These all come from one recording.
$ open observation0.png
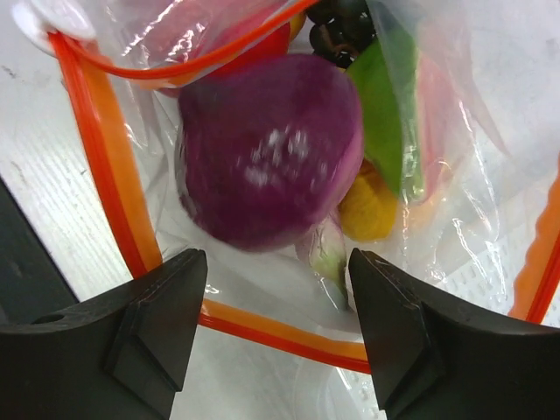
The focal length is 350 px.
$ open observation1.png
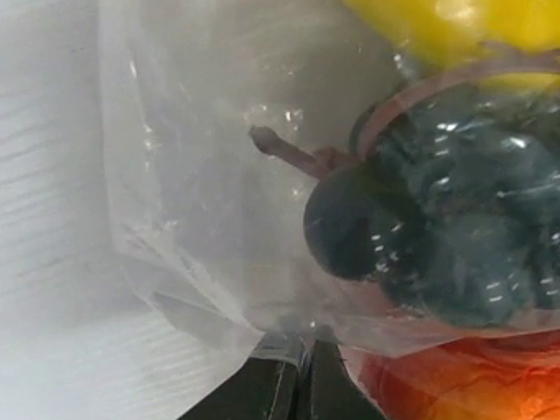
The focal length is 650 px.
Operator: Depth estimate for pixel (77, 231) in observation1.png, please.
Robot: I'd estimate 14.3 cm.
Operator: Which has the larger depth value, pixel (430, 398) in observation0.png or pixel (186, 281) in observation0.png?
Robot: That's pixel (186, 281) in observation0.png.
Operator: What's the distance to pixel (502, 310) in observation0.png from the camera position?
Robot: It's about 27.1 cm away.
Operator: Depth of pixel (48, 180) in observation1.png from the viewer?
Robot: 13.6 cm from the camera.
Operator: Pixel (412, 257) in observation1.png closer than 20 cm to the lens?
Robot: Yes
